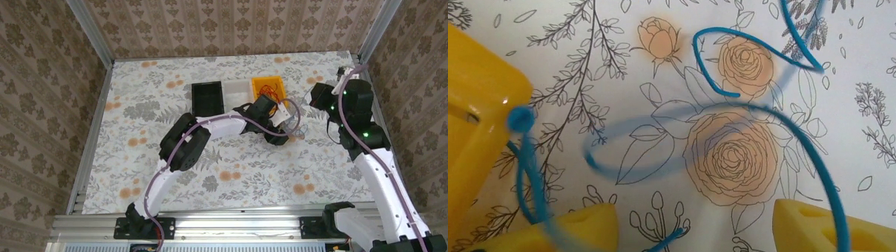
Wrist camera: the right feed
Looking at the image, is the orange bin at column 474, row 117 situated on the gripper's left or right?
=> Left
